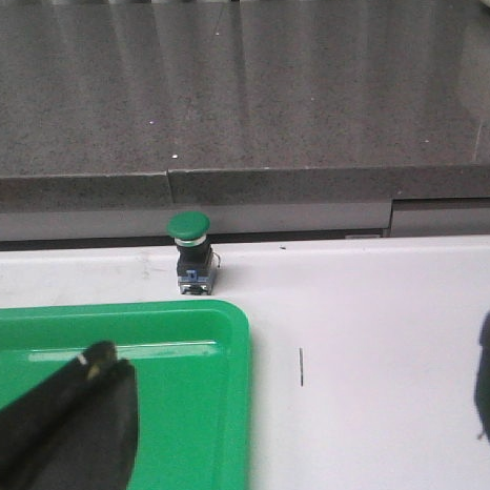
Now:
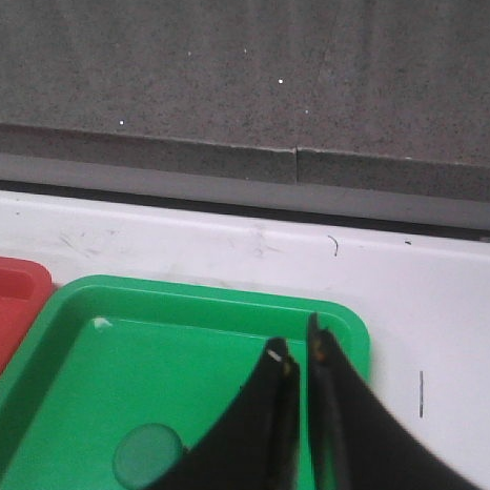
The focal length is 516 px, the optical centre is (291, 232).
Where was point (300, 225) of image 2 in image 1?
hidden
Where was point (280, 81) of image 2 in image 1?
[151, 122]
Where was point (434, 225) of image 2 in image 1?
[304, 231]
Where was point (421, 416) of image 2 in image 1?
[302, 385]
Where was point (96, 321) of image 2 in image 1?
out of view
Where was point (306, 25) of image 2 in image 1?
[174, 80]
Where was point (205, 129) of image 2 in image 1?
[80, 165]
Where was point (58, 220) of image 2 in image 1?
out of view
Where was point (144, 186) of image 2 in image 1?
[27, 231]
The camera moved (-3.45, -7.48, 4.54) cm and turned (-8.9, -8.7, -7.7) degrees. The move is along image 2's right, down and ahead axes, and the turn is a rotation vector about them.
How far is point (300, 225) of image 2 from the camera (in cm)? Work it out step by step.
In image 1: hidden, so can't triangulate
Estimated depth ≈ 52.2 cm
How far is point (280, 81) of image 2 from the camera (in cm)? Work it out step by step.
In image 1: (151, 122)
Lens distortion: small
With the camera's turn undone = (151, 122) rotated by (8.9, 8.7, 7.7) degrees = (249, 26)
Disparity in y = 26 - 81 = -55 px
Pixels from centre = 26 - 232 = -206 px
Depth = (focal length · move down - pixels from centre · move ahead) / disparity = (516 · (-7.48) - (-206) · 4.54) / (-55) = (-3859.68 - (-935.24)) / (-55) = -2924.44 / (-55) = 53.2 cm
